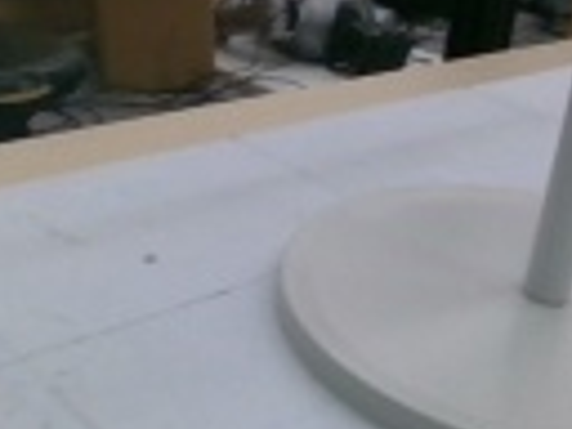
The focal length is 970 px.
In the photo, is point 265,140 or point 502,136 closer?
point 265,140

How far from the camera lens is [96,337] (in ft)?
1.131

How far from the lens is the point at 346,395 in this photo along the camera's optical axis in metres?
0.324

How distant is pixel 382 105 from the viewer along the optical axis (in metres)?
0.616

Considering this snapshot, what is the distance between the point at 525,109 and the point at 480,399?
35.5cm

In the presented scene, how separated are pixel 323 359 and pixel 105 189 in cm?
17.2

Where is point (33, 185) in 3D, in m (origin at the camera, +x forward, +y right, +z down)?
(0.454, -0.119, -0.013)

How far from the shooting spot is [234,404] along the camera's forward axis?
1.048 feet

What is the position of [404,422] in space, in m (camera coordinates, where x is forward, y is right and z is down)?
(0.309, 0.038, 0.067)

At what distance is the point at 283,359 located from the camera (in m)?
0.346

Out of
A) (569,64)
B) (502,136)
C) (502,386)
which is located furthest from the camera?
(569,64)

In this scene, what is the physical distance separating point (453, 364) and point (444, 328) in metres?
0.024

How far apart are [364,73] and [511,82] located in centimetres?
197.8

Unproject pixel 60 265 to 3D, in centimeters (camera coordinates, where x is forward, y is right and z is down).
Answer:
(38.8, -9.1, 2.1)

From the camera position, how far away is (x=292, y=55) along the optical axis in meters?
2.792

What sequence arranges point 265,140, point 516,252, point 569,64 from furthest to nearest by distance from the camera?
point 569,64 > point 265,140 > point 516,252

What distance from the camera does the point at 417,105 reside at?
623 mm

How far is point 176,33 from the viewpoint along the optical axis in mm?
2490

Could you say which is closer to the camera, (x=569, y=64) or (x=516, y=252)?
(x=516, y=252)

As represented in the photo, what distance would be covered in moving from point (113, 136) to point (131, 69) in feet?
6.671

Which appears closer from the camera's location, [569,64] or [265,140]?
[265,140]

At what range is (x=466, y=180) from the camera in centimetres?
51.5

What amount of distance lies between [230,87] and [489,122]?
201.4 cm
